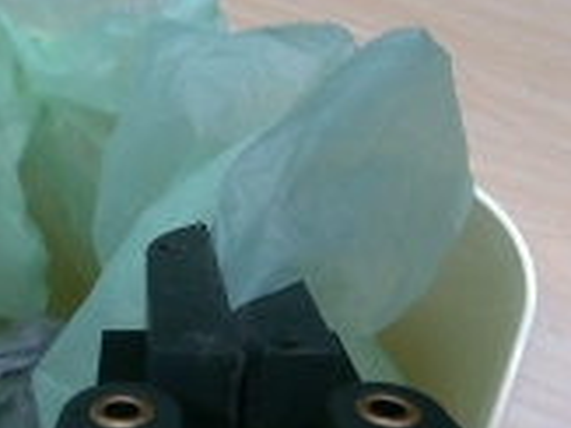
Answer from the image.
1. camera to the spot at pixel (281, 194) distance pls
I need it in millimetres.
Roughly 105 millimetres.
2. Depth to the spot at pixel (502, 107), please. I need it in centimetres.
About 36.0 centimetres.
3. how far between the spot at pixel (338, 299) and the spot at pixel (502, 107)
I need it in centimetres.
The distance is about 26.5 centimetres.
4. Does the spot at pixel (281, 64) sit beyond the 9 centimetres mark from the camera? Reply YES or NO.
YES.
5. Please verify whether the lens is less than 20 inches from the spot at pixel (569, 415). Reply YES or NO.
YES.
